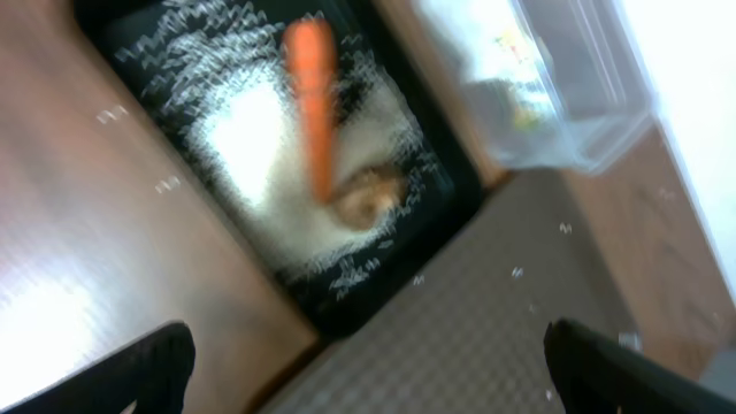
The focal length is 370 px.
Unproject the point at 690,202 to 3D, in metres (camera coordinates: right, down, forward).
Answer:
(0.458, -0.008, 0.530)

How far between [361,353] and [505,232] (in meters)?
0.18

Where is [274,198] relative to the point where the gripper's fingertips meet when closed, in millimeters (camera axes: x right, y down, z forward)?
(-71, -41, 183)

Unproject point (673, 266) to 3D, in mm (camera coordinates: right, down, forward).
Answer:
(418, 80, 510)

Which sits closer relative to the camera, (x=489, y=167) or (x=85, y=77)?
(x=85, y=77)

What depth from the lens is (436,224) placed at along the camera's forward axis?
0.34 metres

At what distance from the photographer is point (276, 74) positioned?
0.28 m

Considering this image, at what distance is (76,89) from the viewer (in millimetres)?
230

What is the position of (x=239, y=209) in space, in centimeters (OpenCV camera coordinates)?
(-9.4, 0.1, 26.8)

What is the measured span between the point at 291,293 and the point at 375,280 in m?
0.07

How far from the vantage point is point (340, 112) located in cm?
30.1

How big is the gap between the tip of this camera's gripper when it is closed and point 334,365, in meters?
0.23

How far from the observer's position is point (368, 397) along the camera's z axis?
0.31 meters

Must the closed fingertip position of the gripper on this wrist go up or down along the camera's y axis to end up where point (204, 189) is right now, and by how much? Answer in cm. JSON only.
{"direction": "up", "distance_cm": 4.7}

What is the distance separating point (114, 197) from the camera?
0.784ft

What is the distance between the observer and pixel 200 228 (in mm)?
261

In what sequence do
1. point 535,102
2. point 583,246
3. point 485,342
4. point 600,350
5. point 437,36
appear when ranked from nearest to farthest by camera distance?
point 600,350, point 535,102, point 437,36, point 485,342, point 583,246

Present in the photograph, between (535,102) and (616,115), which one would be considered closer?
(535,102)

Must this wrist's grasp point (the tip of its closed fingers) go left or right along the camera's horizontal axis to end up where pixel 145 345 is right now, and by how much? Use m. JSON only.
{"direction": "left", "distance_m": 0.046}

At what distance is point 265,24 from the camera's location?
276 millimetres

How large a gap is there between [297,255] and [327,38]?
6.81 inches

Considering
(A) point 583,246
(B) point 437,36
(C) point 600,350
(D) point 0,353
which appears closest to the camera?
(C) point 600,350

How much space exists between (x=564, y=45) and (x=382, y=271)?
28.0cm

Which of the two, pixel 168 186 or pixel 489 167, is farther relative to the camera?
pixel 489 167

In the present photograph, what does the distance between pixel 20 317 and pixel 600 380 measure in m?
0.29

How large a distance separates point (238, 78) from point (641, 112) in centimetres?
33.7

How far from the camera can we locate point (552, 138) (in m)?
0.30
